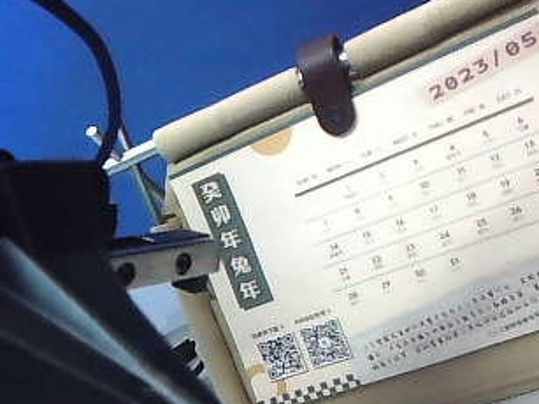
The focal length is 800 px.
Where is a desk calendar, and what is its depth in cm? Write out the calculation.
Pixel: (448, 230)
Opposite edges: (359, 91), (455, 355)
Apparent size = √((455 - 359)² + (355 - 91)²) = 281 px
Real size ≈ 11.2 cm
Distance = focal length × real size / apparent size = 800 × 11.2 / 281 = 31.9 cm
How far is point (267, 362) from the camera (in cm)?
34.9
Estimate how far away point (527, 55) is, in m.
0.292
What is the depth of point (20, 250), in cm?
14.8
